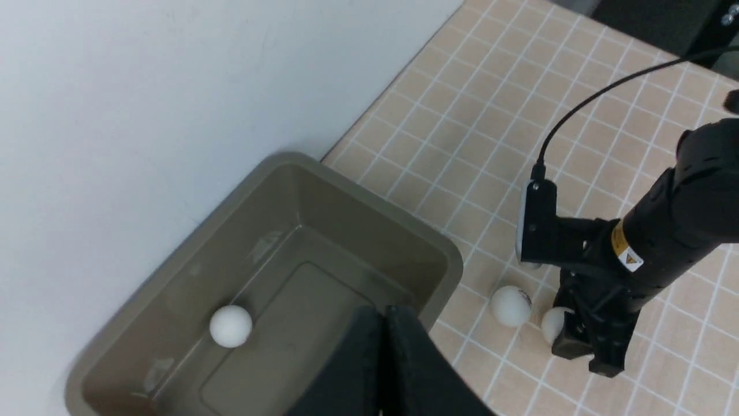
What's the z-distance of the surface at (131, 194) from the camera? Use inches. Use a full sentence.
The camera sees the surface at (131, 194) at a depth of 15.4 inches.
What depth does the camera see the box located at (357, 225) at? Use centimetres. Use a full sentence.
From the lens, the box located at (357, 225) is about 54.8 centimetres away.
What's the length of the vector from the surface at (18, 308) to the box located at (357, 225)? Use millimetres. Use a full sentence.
The Euclidean distance from the surface at (18, 308) to the box located at (357, 225) measures 301 millimetres.
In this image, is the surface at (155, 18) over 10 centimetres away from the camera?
Yes.
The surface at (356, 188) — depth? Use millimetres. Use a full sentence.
The distance between the lens and the surface at (356, 188) is 528 millimetres.
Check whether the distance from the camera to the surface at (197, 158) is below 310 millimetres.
No.
